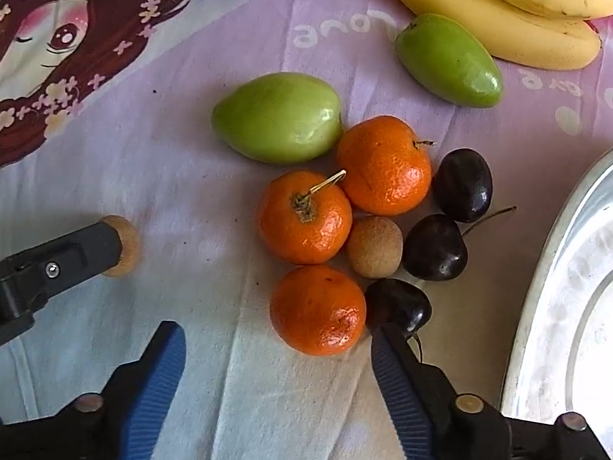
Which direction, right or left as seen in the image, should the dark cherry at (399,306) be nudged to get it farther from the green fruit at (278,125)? Right.
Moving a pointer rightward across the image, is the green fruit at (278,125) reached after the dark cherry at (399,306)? No.
